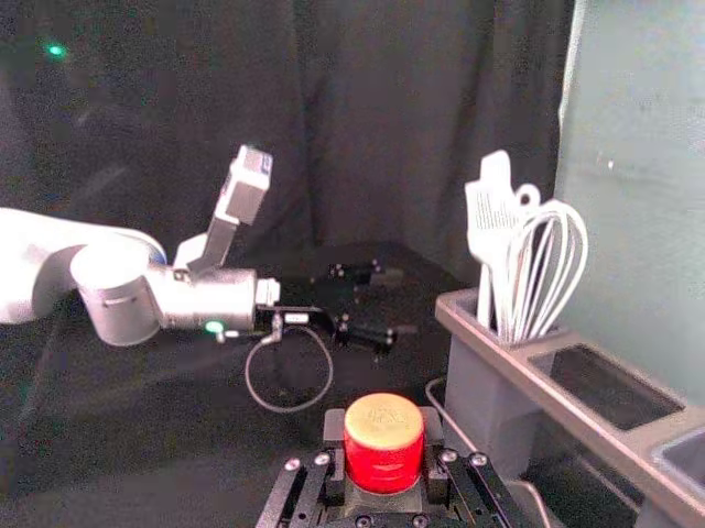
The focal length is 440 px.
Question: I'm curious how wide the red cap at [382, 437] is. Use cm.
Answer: About 2.3 cm.

